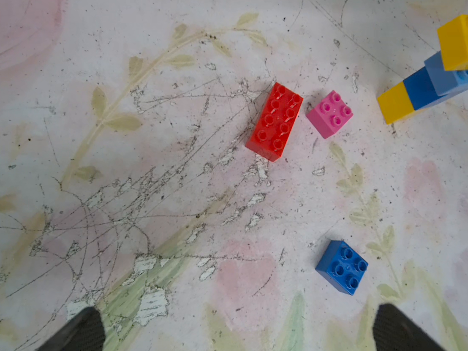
Input: Scanning upward from the bottom edge of the image, which of the dark blue square brick at 341,266 or the pink square brick at 330,114 do you hit last?
Output: the pink square brick
Input: If the image is revealed gradually from the bottom up, which of the pink square brick at 330,114 or the dark blue square brick at 341,266 appears first?
Output: the dark blue square brick
